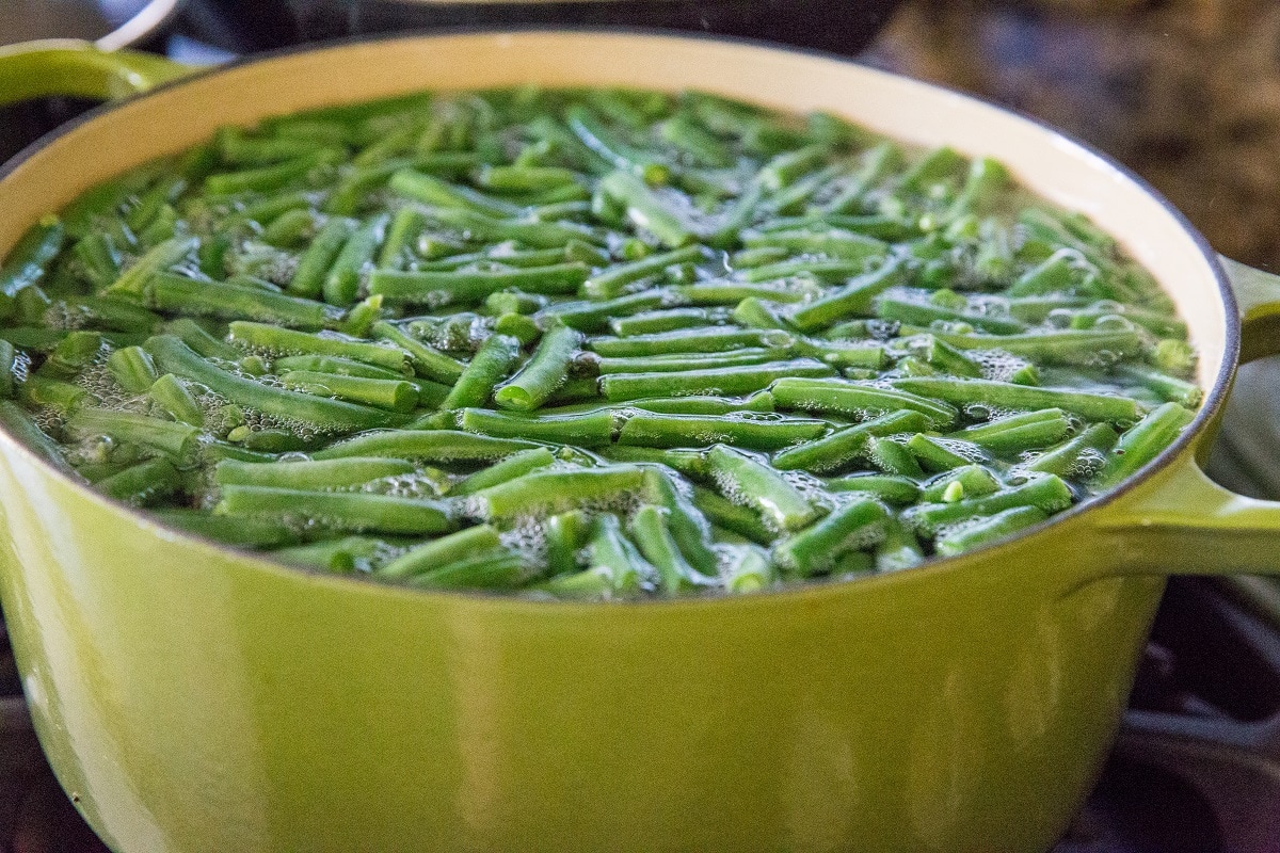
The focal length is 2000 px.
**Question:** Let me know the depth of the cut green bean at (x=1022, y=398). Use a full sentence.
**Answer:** The photo places the cut green bean at (x=1022, y=398) at a depth of 428 millimetres.

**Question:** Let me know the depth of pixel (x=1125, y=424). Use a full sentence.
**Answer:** Pixel (x=1125, y=424) lies at roughly 424 millimetres from the camera.

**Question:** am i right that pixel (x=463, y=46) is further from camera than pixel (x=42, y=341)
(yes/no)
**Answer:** Yes.

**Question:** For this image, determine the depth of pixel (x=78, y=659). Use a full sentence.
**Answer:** Pixel (x=78, y=659) sits 366 millimetres from the camera.

